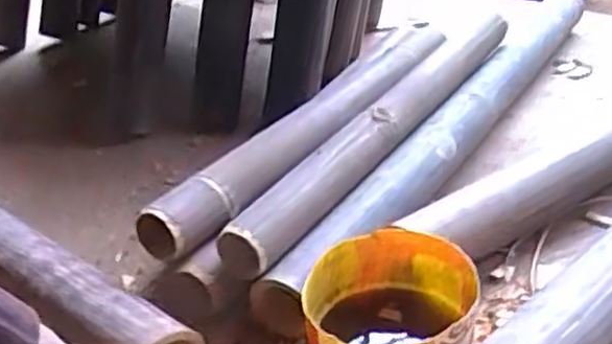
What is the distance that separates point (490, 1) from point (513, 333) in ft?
2.979

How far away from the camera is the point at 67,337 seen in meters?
0.657

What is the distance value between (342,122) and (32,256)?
358 millimetres

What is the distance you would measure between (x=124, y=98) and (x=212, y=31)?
0.209m

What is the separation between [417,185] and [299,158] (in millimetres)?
139

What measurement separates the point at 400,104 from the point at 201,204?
0.964 ft

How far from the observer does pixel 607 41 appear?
1.193 metres

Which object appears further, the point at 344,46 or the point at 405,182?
the point at 344,46

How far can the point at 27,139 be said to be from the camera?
1.153 m

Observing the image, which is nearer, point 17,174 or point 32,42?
point 17,174

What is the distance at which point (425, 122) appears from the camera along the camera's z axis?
0.908 metres

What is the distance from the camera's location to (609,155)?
2.804 feet

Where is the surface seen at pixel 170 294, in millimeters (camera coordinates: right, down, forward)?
(-147, 133, 808)

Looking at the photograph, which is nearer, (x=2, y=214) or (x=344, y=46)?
(x=2, y=214)

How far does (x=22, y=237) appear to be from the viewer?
773mm

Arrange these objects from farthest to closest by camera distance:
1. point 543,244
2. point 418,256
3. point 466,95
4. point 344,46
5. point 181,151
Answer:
point 344,46 > point 181,151 > point 466,95 > point 543,244 > point 418,256

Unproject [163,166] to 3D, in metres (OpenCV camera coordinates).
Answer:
(-0.188, -0.007, 0.984)

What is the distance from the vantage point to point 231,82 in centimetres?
126.1

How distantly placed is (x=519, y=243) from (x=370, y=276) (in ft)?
0.607

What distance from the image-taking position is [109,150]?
106.3cm

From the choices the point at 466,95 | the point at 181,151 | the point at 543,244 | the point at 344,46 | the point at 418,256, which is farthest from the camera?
the point at 344,46

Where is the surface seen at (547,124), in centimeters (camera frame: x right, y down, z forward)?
(33.0, -6.4, 103.3)

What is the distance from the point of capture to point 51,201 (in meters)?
0.996
